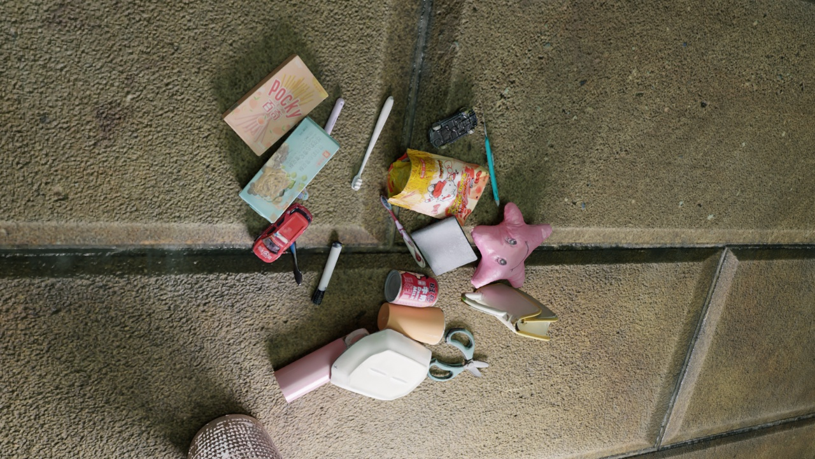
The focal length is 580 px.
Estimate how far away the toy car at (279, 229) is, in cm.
101.8
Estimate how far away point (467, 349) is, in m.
1.305
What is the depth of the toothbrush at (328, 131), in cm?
101.2
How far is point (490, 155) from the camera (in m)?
1.151
